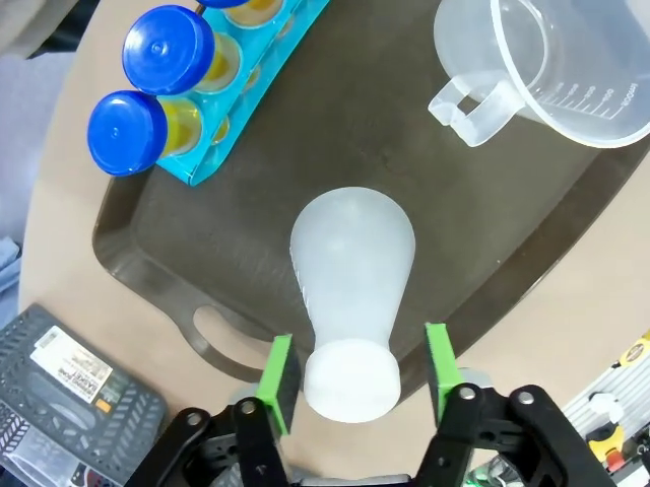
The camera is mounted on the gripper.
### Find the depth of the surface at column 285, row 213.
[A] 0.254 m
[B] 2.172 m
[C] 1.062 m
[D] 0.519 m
[A] 0.254 m

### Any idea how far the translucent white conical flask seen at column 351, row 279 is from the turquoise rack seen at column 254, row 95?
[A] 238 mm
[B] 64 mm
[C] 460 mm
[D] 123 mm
[D] 123 mm

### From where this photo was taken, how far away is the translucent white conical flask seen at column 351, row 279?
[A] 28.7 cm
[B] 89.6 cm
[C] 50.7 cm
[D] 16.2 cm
[D] 16.2 cm

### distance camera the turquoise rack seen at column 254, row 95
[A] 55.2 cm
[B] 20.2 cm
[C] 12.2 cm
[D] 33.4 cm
[B] 20.2 cm

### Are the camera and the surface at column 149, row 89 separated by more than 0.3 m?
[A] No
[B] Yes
[A] No

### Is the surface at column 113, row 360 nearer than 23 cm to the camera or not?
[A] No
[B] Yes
[A] No

